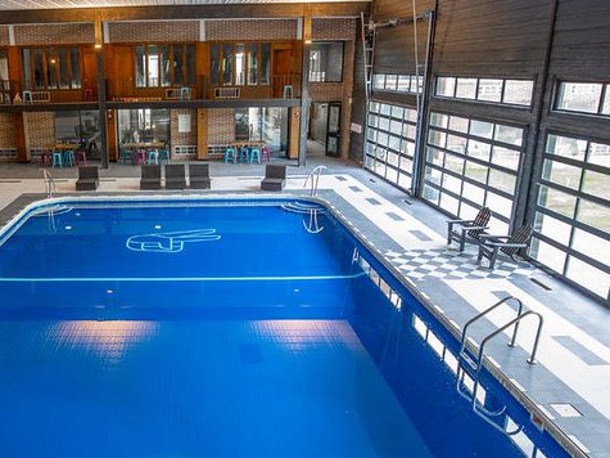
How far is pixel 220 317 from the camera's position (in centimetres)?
901

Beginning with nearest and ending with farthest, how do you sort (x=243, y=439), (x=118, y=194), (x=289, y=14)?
1. (x=243, y=439)
2. (x=118, y=194)
3. (x=289, y=14)

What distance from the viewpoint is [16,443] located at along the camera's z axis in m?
5.62

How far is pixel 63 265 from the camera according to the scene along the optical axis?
1084cm

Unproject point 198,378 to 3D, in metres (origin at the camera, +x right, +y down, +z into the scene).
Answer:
(-1.39, 1.91, 7.20)

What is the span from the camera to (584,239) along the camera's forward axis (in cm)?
1004

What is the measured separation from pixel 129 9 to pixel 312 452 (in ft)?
54.3

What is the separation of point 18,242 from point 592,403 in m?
10.7

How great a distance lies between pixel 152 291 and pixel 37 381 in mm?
3178

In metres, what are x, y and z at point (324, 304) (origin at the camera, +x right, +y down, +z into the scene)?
(0.21, 1.26, 9.91)

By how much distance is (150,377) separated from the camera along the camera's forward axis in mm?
7105

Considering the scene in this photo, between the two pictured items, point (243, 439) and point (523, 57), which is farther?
point (523, 57)

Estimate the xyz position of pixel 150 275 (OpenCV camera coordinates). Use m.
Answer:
(-2.94, 0.89, 10.48)

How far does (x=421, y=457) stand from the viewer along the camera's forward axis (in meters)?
6.35

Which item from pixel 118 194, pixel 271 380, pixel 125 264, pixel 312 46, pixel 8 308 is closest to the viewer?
pixel 271 380

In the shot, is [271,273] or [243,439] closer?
[243,439]

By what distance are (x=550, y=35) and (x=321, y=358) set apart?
6514mm

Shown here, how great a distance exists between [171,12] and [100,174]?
5.81 meters

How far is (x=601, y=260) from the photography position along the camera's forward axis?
968 cm

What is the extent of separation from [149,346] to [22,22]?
1473 cm

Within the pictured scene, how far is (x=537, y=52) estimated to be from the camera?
10.9m

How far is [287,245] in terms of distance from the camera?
12903 millimetres
